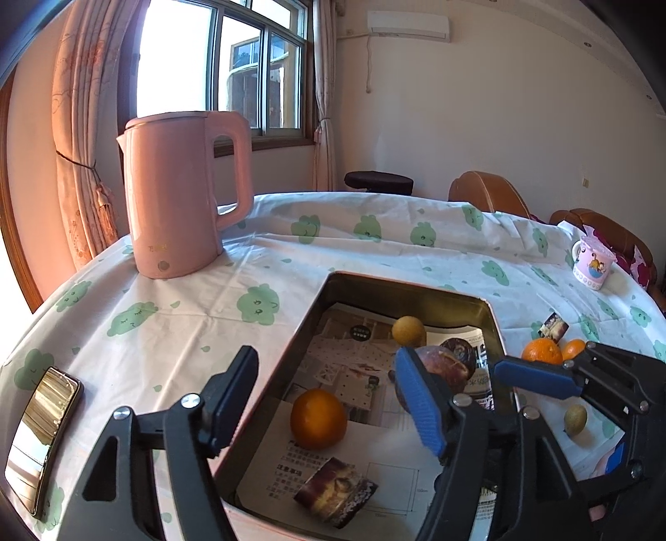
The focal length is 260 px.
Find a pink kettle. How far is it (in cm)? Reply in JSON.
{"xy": [183, 192], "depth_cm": 26.4}
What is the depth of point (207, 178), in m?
0.29
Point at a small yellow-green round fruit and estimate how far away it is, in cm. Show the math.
Location: (409, 331)
Edge pixels: (391, 332), (426, 332)
Size in the image = 426 − 391 = 35 px
Physical size ≈ 2.9 cm
Distance = focal length × physical size ÷ size in the image = 260 × 2.9 ÷ 35 = 21.5 cm
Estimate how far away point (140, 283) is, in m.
0.28
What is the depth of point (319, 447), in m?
0.12
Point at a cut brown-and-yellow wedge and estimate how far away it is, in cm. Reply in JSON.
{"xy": [336, 492], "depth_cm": 8.6}
